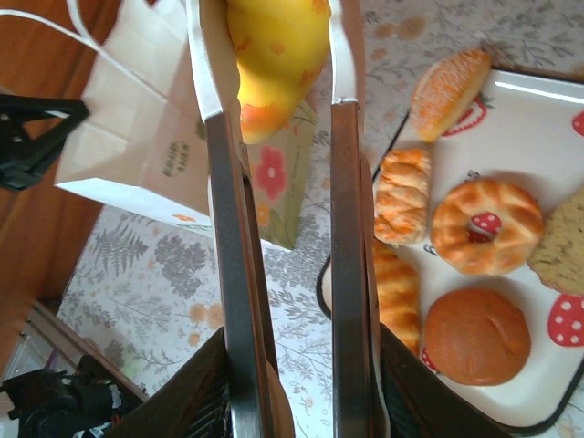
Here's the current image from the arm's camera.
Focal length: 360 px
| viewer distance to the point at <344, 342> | 7.9 cm |
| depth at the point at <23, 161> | 29.8 cm |
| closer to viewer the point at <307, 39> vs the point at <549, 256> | the point at <307, 39> |
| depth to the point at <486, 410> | 33.9 cm |
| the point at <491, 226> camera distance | 38.2 cm |
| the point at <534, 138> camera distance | 38.6 cm |
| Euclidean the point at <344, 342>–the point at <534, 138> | 41.5 cm |
